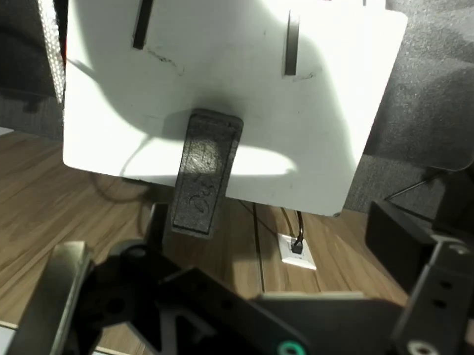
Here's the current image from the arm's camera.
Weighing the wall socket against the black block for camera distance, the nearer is the black block.
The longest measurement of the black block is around 126 mm.
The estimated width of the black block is 50 mm.
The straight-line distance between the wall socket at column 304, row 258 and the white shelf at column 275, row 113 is 651 mm.
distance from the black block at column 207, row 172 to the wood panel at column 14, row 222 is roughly 593 mm
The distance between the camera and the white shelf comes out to 355 mm.
